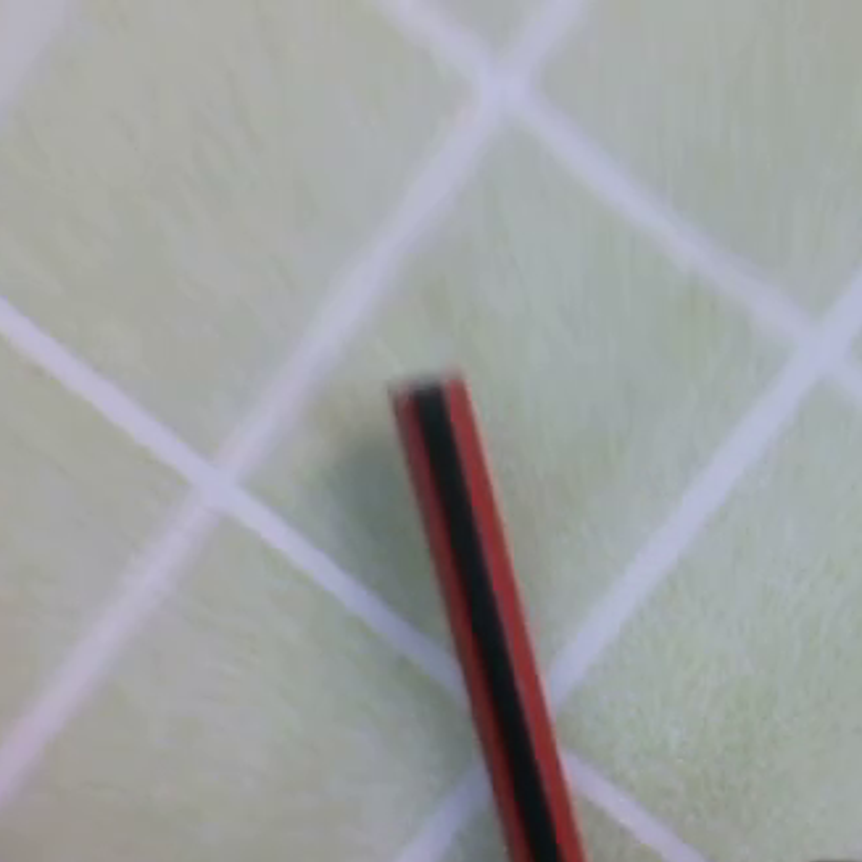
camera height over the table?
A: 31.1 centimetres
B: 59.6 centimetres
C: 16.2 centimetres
C
